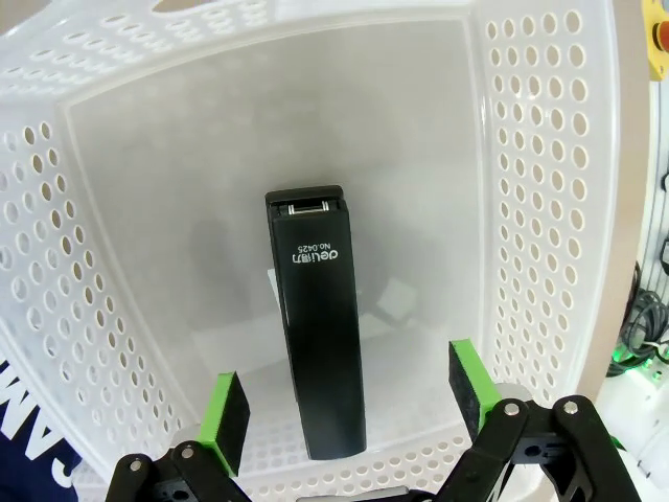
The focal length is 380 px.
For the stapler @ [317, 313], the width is 28 mm.
